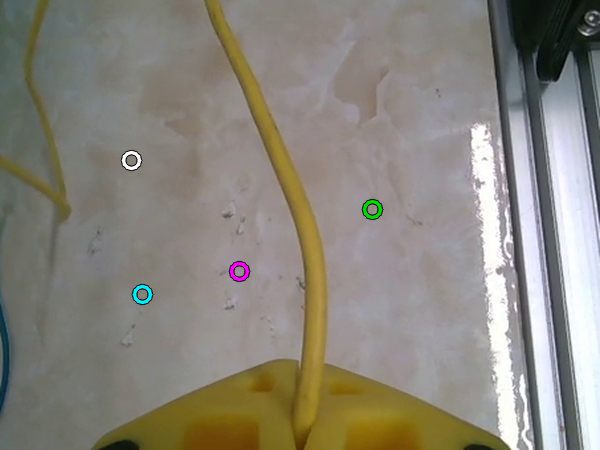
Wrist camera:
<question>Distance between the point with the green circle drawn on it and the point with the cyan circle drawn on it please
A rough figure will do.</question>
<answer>About 125 mm, straight-line.</answer>
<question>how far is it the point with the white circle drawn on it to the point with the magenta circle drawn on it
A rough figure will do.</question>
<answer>About 84 mm, straight-line.</answer>
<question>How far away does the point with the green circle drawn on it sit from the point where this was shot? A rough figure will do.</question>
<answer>269 mm, roughly.</answer>
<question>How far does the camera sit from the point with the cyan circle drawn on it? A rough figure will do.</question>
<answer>Approximately 267 mm.</answer>
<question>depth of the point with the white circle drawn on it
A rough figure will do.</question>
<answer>I'd estimate 279 mm.</answer>
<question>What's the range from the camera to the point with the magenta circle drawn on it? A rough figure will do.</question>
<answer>It's about 266 mm away.</answer>
